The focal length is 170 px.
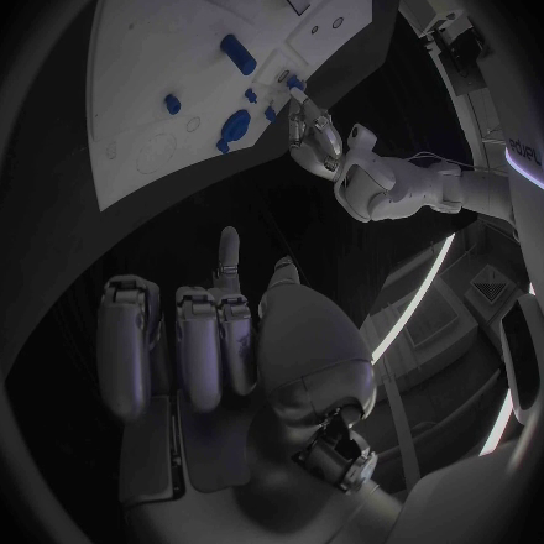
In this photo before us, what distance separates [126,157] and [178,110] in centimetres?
8.4

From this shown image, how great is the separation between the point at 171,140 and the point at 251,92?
14.0 centimetres

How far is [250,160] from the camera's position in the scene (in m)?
0.505

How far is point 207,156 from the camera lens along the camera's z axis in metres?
0.285

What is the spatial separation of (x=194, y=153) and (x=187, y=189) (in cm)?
11.8

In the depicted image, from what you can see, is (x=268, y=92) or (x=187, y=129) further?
(x=268, y=92)

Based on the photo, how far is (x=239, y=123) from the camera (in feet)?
0.799

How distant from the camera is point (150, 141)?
14.5 centimetres

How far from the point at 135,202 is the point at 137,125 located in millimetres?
156

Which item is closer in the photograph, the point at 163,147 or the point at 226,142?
the point at 163,147

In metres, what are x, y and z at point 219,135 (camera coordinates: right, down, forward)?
(-0.094, -0.203, 0.257)

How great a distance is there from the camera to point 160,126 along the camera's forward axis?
14.0cm

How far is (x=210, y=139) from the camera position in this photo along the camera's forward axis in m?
0.246

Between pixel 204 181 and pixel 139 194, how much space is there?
0.197 metres

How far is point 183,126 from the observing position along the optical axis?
172mm

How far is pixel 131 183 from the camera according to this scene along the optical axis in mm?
170

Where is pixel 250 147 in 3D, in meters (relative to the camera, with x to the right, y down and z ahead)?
(-0.059, -0.283, 0.419)

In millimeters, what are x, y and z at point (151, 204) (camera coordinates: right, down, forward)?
(-237, -108, 264)

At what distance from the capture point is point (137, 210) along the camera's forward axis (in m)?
0.237

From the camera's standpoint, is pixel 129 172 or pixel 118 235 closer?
pixel 129 172

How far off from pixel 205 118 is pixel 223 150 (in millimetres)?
88
